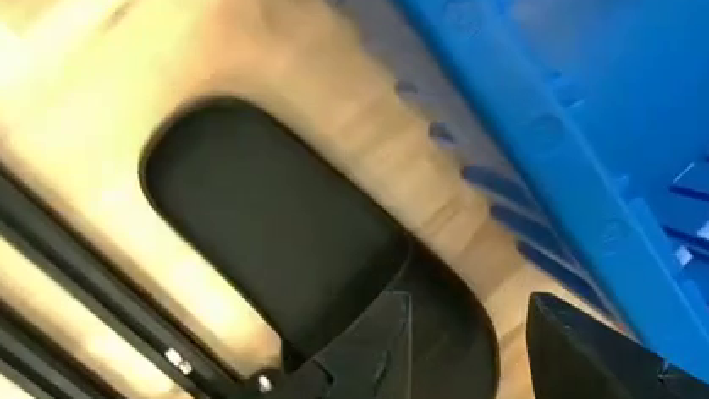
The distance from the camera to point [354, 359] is 0.075 m.
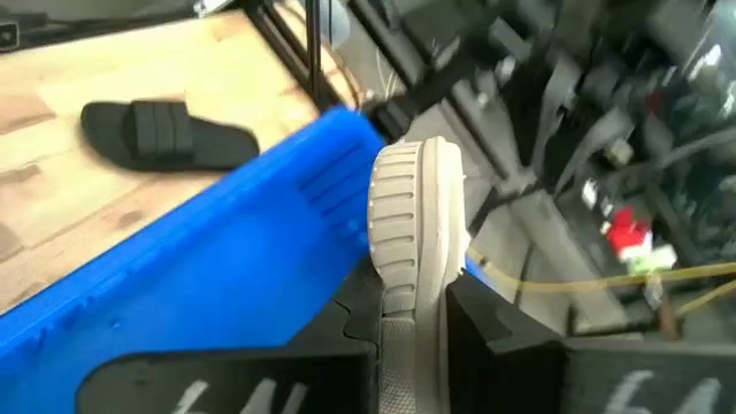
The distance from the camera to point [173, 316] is 0.483 m.
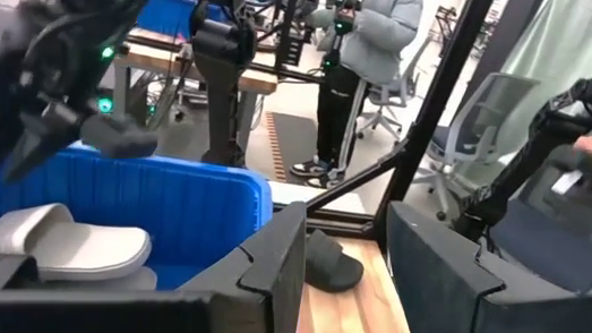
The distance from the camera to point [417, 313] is 0.083 m.
